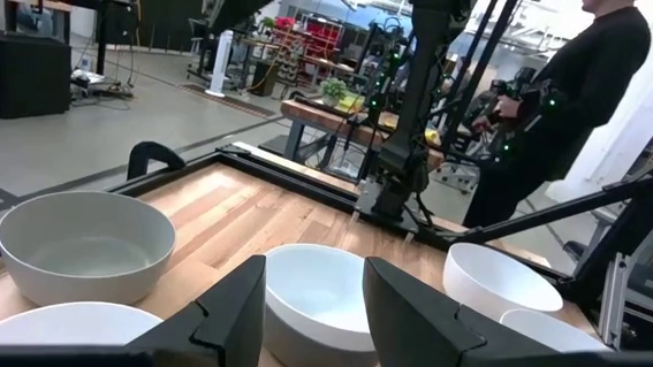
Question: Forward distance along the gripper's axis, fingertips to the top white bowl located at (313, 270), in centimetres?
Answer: 28.6

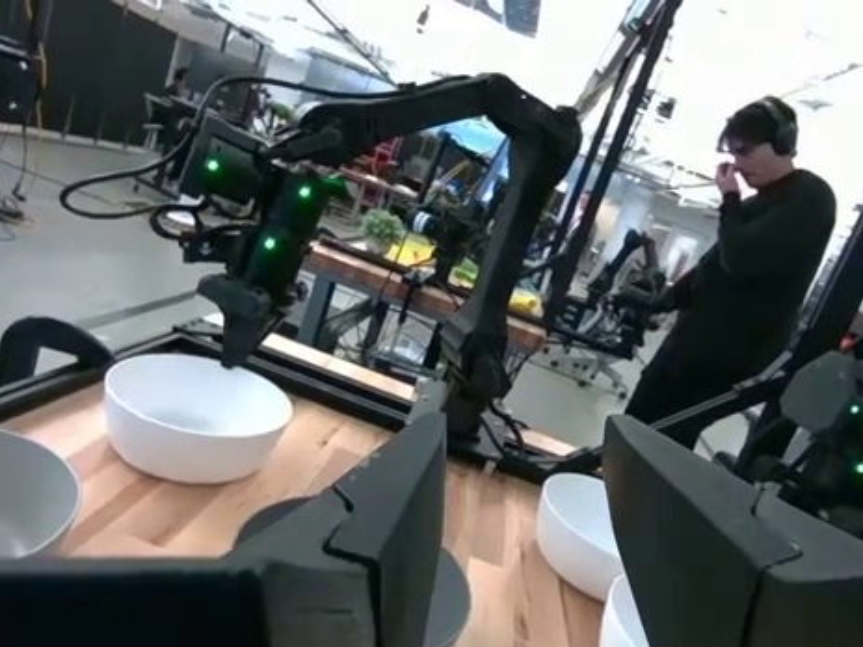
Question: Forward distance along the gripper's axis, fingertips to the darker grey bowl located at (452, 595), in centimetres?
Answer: 22.3

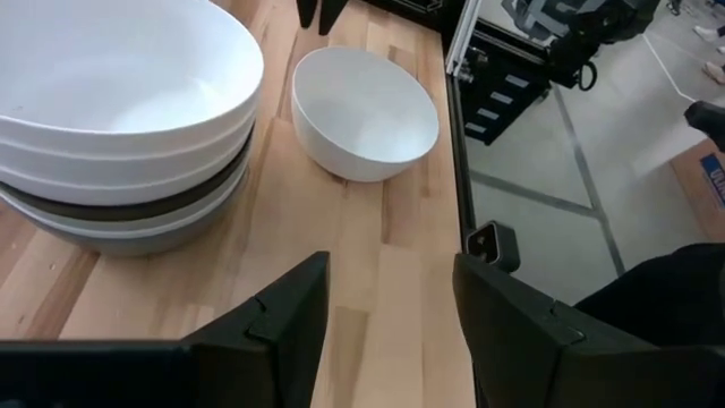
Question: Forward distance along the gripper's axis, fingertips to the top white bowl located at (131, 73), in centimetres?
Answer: 17.5

